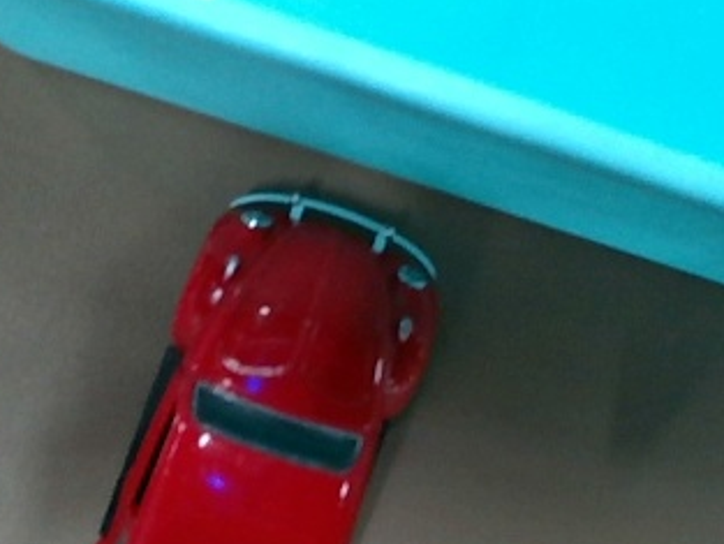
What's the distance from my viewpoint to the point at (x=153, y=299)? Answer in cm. ~18.4 centimetres
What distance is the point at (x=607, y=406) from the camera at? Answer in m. ~0.195 metres
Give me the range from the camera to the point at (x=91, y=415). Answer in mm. ~182 millimetres
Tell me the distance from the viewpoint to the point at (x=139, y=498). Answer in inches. ~6.3 inches
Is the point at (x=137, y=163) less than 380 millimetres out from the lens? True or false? true
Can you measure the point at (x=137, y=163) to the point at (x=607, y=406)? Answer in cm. ~11.2 centimetres
